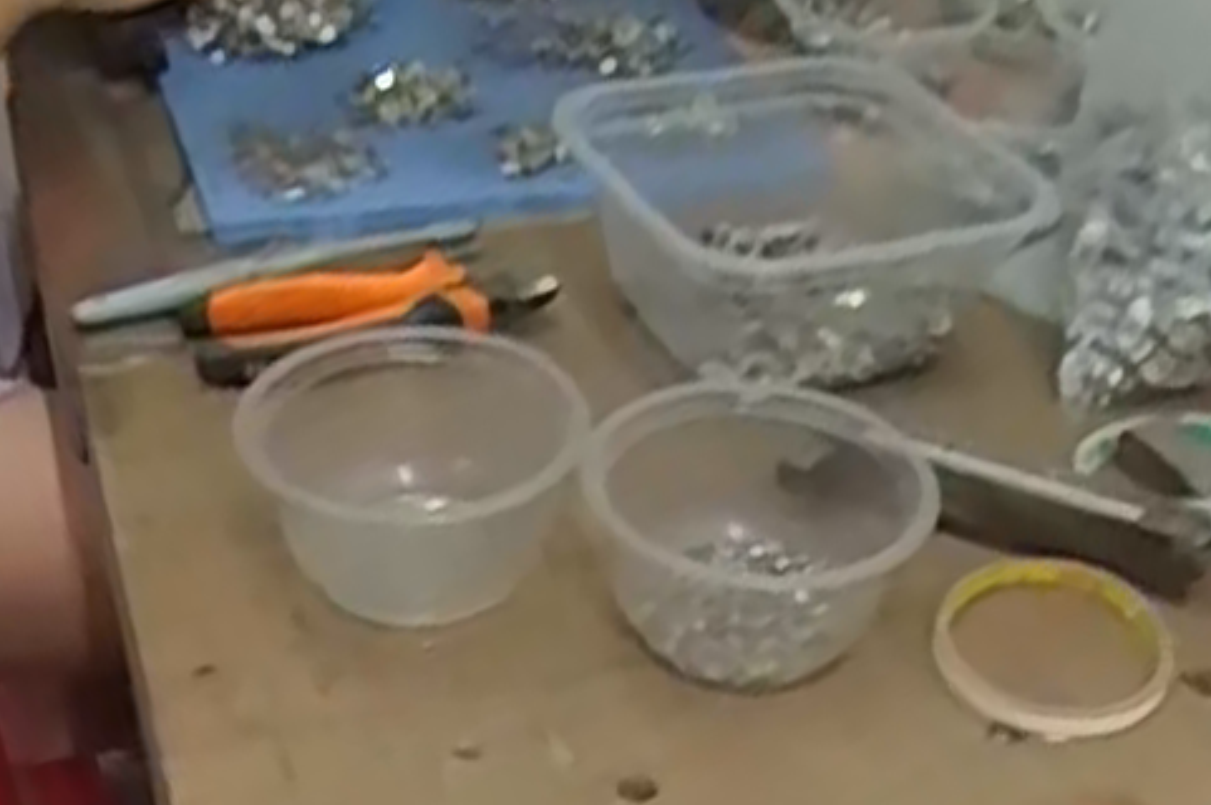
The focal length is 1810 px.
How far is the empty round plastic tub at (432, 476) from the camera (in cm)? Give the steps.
Edge pixels: (232, 428), (589, 428)
Real size parallel to the image plane ~ 12.5 cm
Size in the image = 589 - 232 = 357 px
Distance = focal length * real size / size in the image = 1810 * 12.5 / 357 = 63.4 cm
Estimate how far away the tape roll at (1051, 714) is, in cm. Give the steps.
Edge pixels: (931, 649), (1173, 649)
Real size parallel to the image plane ~ 8.5 cm
Size in the image = 1173 - 931 = 242 px
Distance = focal length * real size / size in the image = 1810 * 8.5 / 242 = 63.6 cm
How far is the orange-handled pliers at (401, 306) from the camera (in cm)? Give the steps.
Edge pixels: (194, 359), (557, 275)
Real size parallel to the image plane ~ 15.5 cm
Size in the image = sqrt((557 - 194)**2 + (359 - 275)**2) = 373 px
Distance = focal length * real size / size in the image = 1810 * 15.5 / 373 = 75.2 cm
